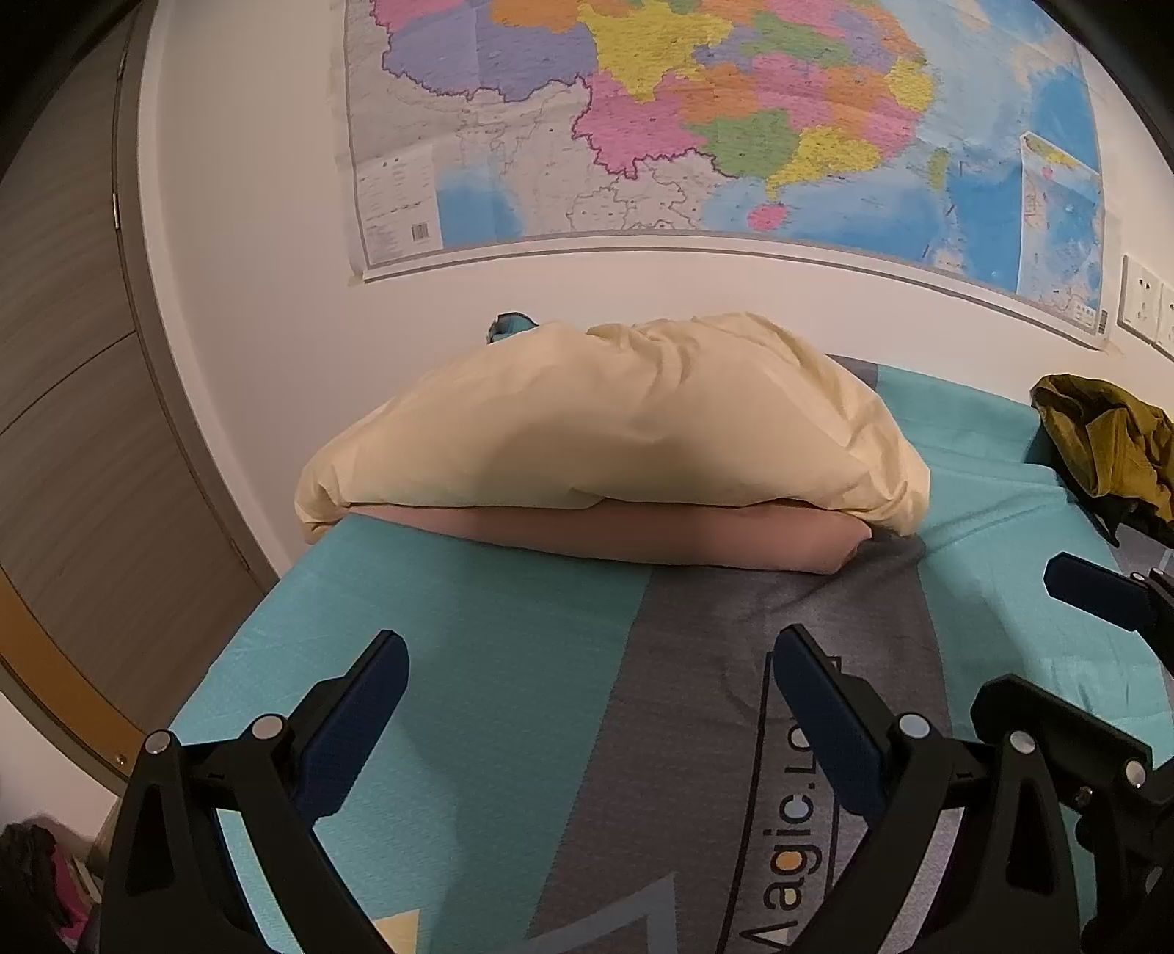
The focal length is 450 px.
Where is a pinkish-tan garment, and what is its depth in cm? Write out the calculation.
Position in the image: (661, 532)
Edges: (607, 560), (611, 503)
Size in the image = √((611 − 607)² + (560 − 503)²) = 57 px
Physical size ≈ 3.0 cm
Distance = focal length × physical size / size in the image = 450 × 3.0 / 57 = 23.7 cm
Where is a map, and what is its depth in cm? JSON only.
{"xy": [698, 125], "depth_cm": 28.1}
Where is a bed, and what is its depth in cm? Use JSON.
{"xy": [456, 661], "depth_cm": 19.8}
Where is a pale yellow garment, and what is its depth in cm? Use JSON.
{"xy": [624, 433], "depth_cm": 20.7}
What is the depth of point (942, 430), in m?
0.331
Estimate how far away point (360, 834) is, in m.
0.125
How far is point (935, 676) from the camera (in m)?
0.150
